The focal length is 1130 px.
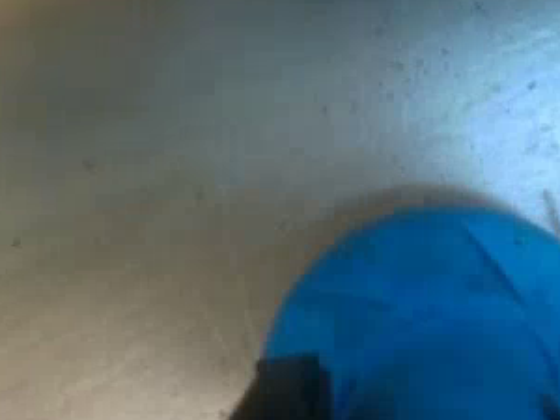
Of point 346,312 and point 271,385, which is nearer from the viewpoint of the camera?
point 271,385

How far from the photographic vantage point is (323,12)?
15.6 cm

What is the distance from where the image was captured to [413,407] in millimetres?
104

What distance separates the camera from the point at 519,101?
0.16 meters

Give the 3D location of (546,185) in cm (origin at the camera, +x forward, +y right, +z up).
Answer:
(15.9, 3.8, 0.3)

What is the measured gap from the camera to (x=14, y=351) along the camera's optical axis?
16.2cm

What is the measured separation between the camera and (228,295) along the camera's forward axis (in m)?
0.16

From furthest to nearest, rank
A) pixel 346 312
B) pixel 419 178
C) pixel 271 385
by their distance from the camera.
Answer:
pixel 419 178 → pixel 346 312 → pixel 271 385

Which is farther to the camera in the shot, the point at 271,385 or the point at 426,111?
the point at 426,111

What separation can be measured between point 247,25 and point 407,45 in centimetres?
2.2

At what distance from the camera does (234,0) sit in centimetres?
15.6

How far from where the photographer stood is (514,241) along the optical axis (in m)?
0.14

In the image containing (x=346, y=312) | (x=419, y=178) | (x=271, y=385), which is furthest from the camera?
(x=419, y=178)

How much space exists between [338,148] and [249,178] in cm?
1.3

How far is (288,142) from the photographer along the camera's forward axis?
15.8cm

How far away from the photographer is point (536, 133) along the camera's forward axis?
0.517 feet

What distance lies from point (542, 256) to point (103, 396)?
0.06 m

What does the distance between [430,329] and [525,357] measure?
1.5 centimetres

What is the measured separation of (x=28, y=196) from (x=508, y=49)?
0.226 ft

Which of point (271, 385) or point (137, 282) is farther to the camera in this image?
point (137, 282)

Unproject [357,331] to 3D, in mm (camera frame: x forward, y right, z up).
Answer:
(134, 9, -14)

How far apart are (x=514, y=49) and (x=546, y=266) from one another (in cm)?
3.3

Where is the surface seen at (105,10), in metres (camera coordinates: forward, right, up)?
(0.156, -0.023, 0.027)
